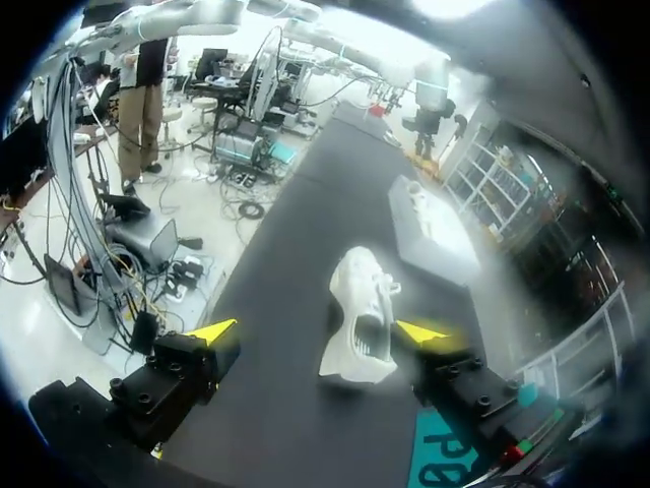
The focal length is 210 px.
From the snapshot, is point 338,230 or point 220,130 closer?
point 338,230

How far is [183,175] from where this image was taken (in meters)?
1.593

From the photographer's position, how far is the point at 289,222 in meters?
0.511

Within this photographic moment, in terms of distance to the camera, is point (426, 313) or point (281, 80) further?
point (281, 80)

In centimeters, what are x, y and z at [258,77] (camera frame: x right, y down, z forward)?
(-57.2, -162.9, 153.8)

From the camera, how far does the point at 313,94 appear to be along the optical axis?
343.1 centimetres

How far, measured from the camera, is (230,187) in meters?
1.694

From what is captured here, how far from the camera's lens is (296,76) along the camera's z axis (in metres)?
3.158

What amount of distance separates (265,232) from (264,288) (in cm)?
14.1

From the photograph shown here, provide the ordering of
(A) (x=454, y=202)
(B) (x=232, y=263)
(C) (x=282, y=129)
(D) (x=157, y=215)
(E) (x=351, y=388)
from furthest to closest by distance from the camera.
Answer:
(A) (x=454, y=202) > (C) (x=282, y=129) > (B) (x=232, y=263) > (D) (x=157, y=215) > (E) (x=351, y=388)

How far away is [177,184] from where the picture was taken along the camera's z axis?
1494 mm

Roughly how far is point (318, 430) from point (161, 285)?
993 millimetres

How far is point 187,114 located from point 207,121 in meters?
0.683

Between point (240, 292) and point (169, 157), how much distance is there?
220.2 centimetres

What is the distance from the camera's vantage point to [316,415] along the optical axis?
9.77 inches

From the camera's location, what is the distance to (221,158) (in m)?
1.805

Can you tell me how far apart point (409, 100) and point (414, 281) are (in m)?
4.434

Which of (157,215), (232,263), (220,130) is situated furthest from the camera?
(220,130)

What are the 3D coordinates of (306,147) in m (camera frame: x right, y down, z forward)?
(-0.163, -1.383, 2.785)

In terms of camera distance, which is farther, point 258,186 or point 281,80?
point 281,80

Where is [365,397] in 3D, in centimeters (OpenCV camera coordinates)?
(7.9, 25.2, 28.9)

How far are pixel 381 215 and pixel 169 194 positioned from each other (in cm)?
160.1

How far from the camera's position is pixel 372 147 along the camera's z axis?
1261 mm
